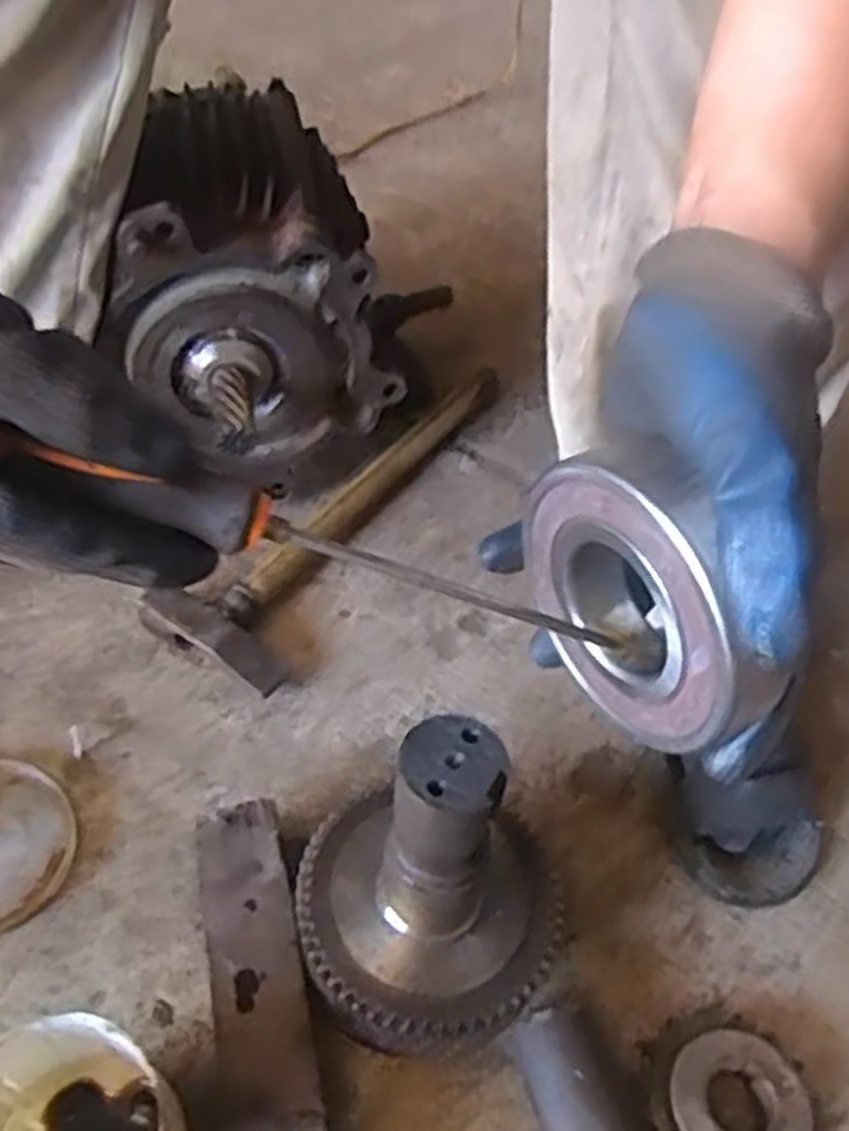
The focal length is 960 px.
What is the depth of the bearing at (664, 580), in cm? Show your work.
Endpoints: (574, 455), (705, 750)
Physical size: about 11.0 cm
Apparent size = sqrt((705 - 574)^2 + (750 - 455)^2) = 323 px
Distance = focal length * physical size / apparent size = 960 * 11.0 / 323 = 32.7 cm
